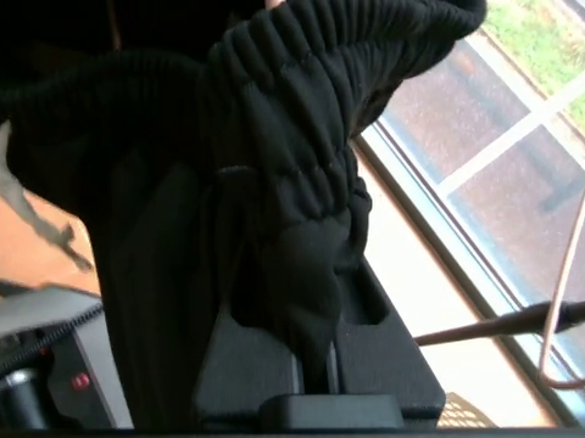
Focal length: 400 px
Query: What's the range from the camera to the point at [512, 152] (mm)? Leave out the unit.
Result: 1052
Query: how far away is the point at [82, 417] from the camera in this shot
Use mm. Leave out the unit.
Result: 758
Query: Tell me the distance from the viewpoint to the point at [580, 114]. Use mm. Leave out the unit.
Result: 883
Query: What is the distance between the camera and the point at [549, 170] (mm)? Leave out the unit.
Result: 994
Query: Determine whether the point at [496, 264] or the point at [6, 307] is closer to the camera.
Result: point at [6, 307]
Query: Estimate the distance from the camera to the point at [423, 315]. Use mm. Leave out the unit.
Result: 1235
